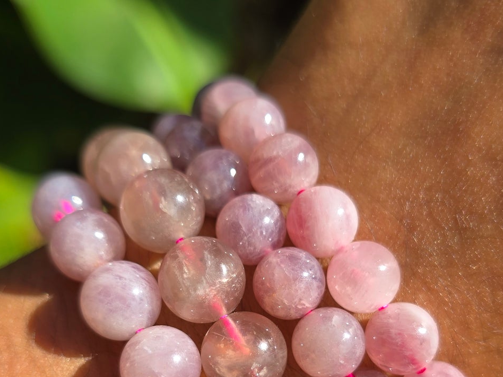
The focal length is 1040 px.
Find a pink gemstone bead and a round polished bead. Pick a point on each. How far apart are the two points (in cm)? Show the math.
Pink gemstone bead: at (244, 354), depth ≈ 11.9 cm
Round polished bead: at (201, 279), depth ≈ 11.9 cm
Difference in the image plane ≈ 1.0 cm
Depth difference = 11.9 - 11.9 = 0.0 cm
Total distance = sqrt(difference in the image plane^2 + depth difference^2) = sqrt(1.0^2 + 0.0^2) = 1.0 cm
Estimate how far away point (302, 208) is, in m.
0.126
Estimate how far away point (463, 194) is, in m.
0.129
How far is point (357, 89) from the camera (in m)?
0.136
